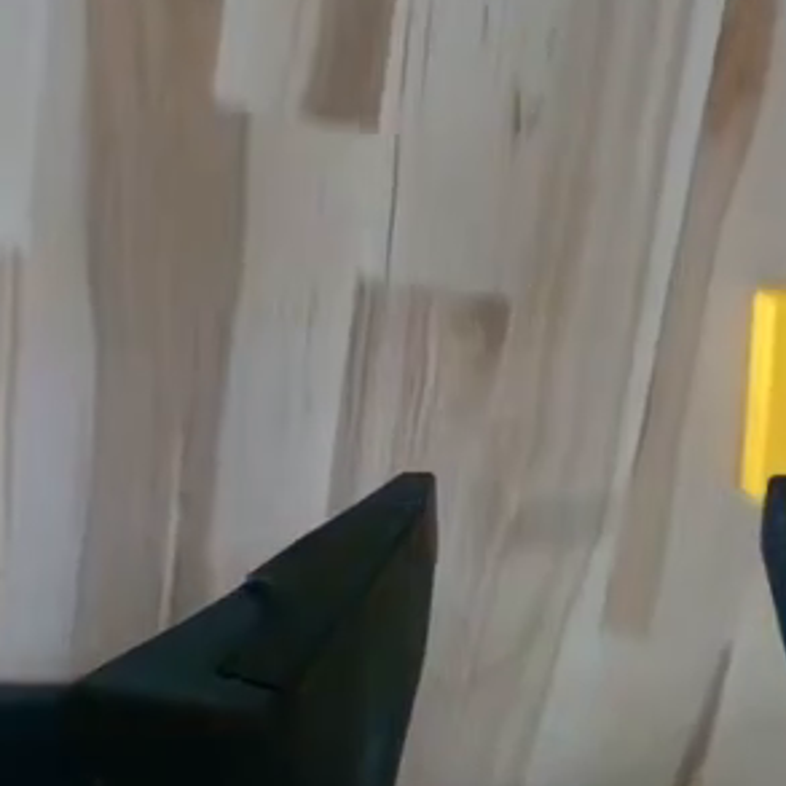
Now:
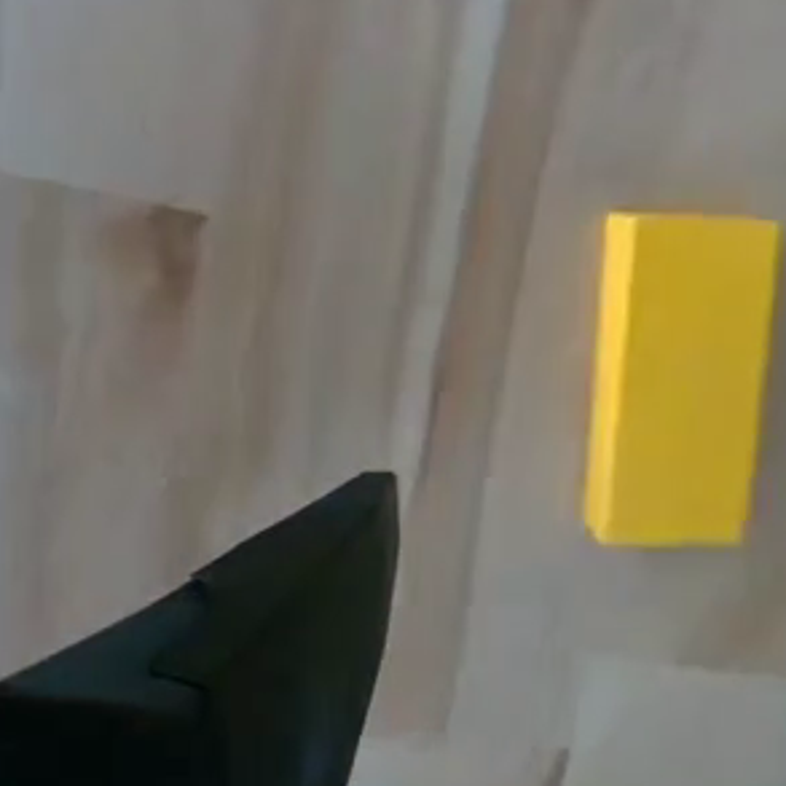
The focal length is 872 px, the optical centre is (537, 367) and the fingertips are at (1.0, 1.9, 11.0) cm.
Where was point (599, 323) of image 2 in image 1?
[750, 362]
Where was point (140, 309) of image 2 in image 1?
[473, 364]
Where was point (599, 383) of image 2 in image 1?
[751, 405]
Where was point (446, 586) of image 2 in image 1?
[651, 538]
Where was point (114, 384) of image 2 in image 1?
[454, 412]
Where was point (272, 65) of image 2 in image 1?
[552, 213]
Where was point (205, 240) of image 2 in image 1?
[510, 321]
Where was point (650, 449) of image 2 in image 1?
out of view
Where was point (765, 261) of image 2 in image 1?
out of view
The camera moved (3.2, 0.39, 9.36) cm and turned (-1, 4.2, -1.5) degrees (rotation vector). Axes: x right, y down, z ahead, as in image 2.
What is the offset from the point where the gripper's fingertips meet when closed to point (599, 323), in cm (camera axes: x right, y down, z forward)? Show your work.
In image 1: (750, 362)
Lens distortion: small
Corrected for the turn = (750, 362) rotated by (1, -4.2, 1.5) degrees = (684, 352)
Shift in x = 684 - 599 = 85 px
Pixels from centre = 684 - 537 = 147 px
Depth = (focal length × move right - pixels from centre × move ahead) / shift = (872 × 3.2 - 147 × 9.36) / 85 = (2790.4 - 1375.92) / 85 = 1414.48 / 85 = 16.6 cm
Right of the camera = (x - centre x) × depth / focal length = (599 - 537) × 16.6 / 872 = 1.2 cm
Down from the camera = (y - centre y) × depth / focal length = (323 - 367) × 16.6 / 872 = -0.8 cm
Offset = (right, down, depth) - fingertips = (1.2, -0.8, 16.6) - (1.0, 1.9, 11.0) = (0.2, -2.7, 5.6) cm
Is that point where the fingertips would close? no
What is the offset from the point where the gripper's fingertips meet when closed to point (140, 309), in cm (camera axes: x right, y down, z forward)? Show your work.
In image 1: (473, 364)
Lens distortion: small
Corrected for the turn = (473, 364) rotated by (1, -4.2, 1.5) degrees = (409, 346)
Shift in x = 409 - 140 = 269 px
Pixels from centre = 409 - 537 = -128 px
Depth = (focal length × move right - pixels from centre × move ahead) / shift = (872 × 3.2 - (-128) × 9.36) / 269 = (2790.4 - (-1198.08)) / 269 = 3988.48 / 269 = 14.8 cm
Right of the camera = (x - centre x) × depth / focal length = (140 - 537) × 14.8 / 872 = -6.7 cm
Down from the camera = (y - centre y) × depth / focal length = (309 - 367) × 14.8 / 872 = -1.0 cm
Offset = (right, down, depth) - fingertips = (-6.7, -1.0, 14.8) - (1.0, 1.9, 11.0) = (-7.7, -2.9, 3.8) cm
Is that point where the fingertips would close? no
